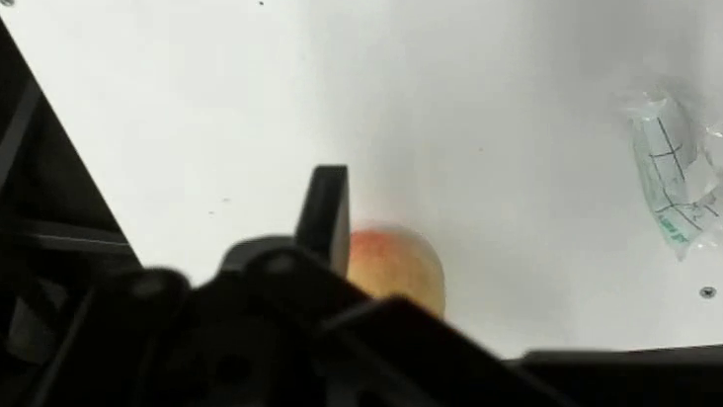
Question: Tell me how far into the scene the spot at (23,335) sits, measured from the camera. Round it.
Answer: Estimated at 160 centimetres.

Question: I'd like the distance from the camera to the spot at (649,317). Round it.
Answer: 37 centimetres.

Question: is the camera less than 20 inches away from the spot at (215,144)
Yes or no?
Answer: yes

